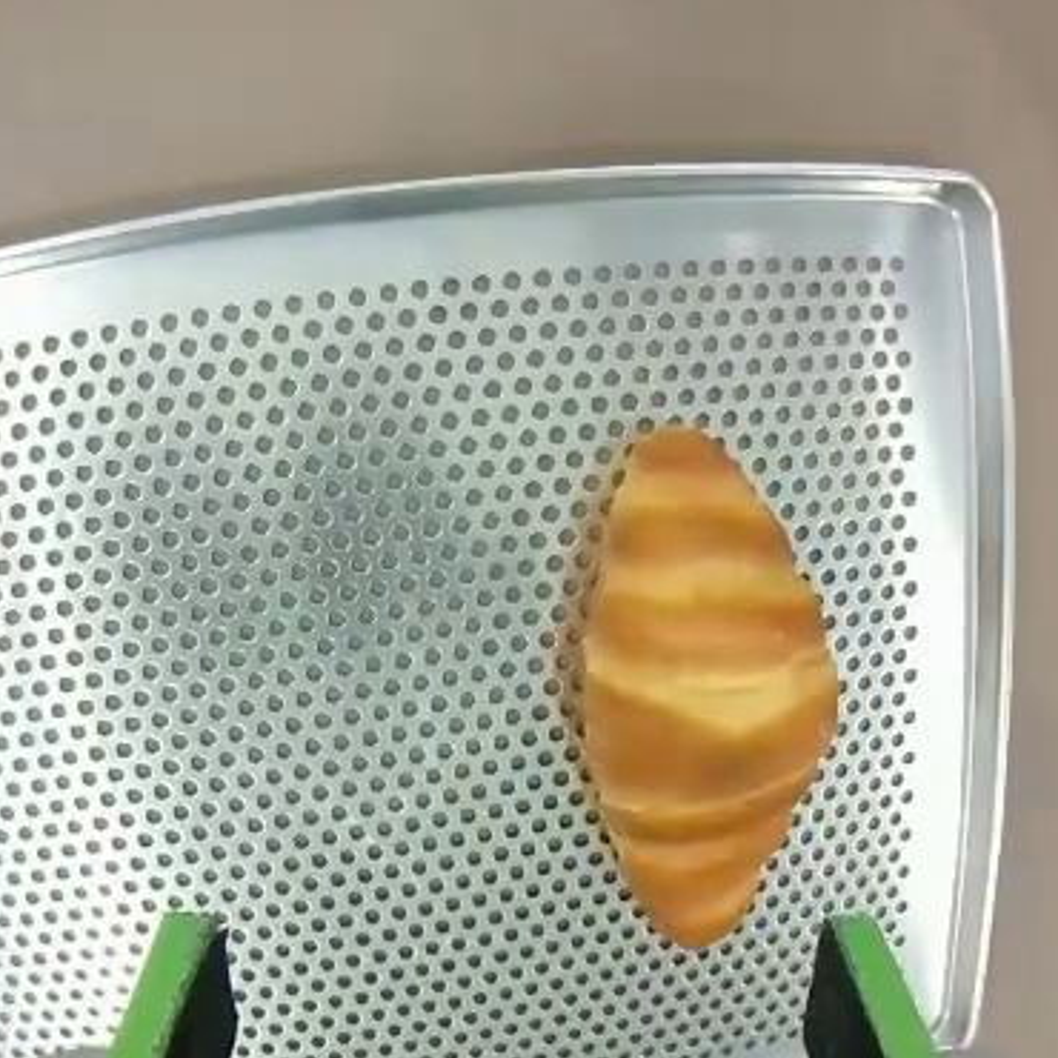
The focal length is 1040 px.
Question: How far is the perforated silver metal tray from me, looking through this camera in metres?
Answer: 0.270

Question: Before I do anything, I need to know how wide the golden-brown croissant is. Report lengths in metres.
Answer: 0.068

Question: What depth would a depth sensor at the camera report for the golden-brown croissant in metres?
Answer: 0.246

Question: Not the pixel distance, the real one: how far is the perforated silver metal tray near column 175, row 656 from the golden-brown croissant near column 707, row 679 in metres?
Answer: 0.140

